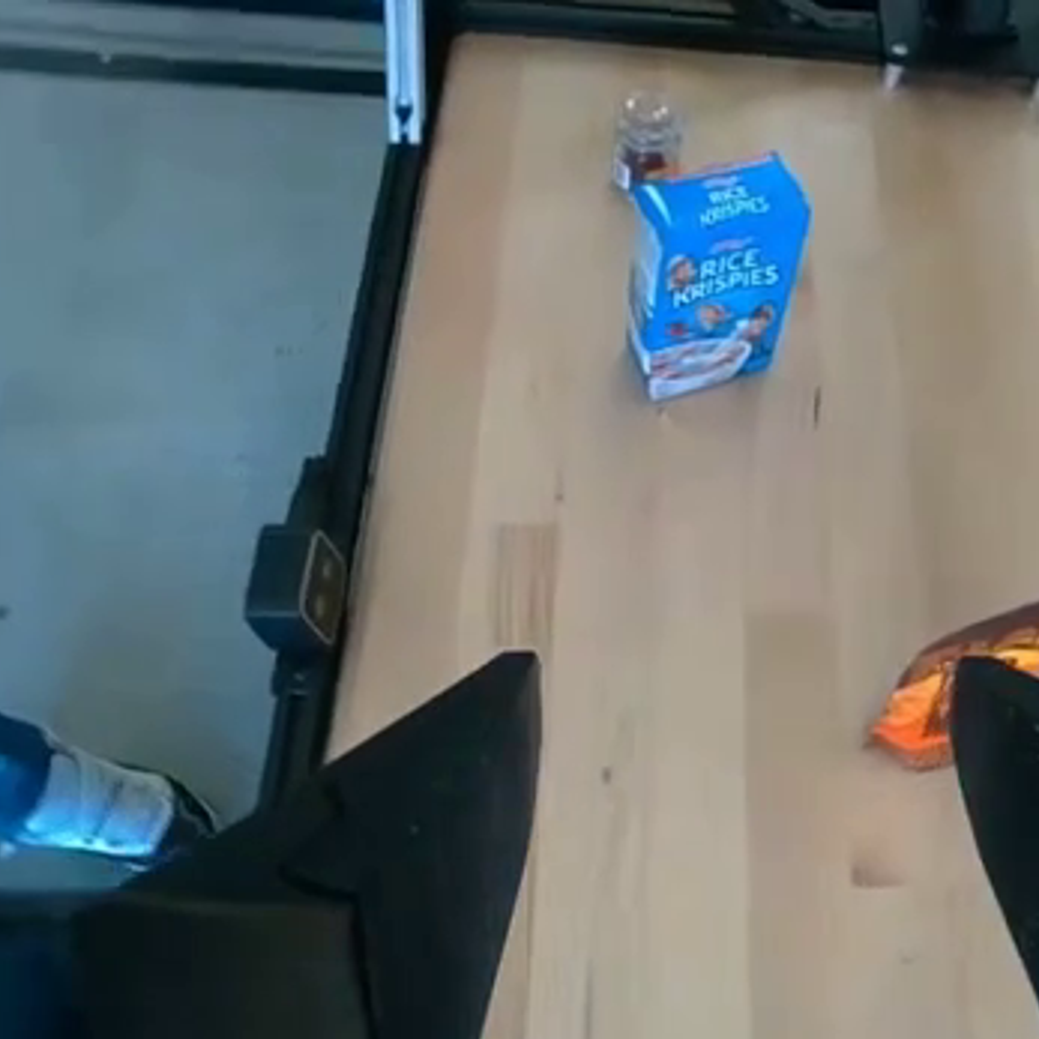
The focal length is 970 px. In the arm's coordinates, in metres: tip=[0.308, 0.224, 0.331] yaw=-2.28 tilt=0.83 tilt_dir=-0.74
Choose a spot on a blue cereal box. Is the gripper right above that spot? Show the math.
Blue cereal box: pixel (720, 214)
Where the gripper would land: (660, 939)
Gap right in the image: about 0.021 m
Gap up in the image: about 0.289 m
Image right, in the arm's axes = (cos(yaw), sin(yaw)) = (cos(-2.28), sin(-2.28)) = (-0.651, -0.759)
Image up, in the arm's axes = (-sin(yaw), cos(yaw)) = (0.759, -0.651)
Move = gap right * image right + gap up * image up = 0.021 * (-0.651, -0.759) + 0.289 * (0.759, -0.651) = (0.206, -0.204) m
Goal = tip + move = (0.308, 0.224) + (0.206, -0.204) = (0.514, 0.020) m
Length of the move = sqrt(0.206^2 + (-0.204)^2) = 0.290 m
Lined up (within 0.02 m)? 0.290 >= 0.02, so no
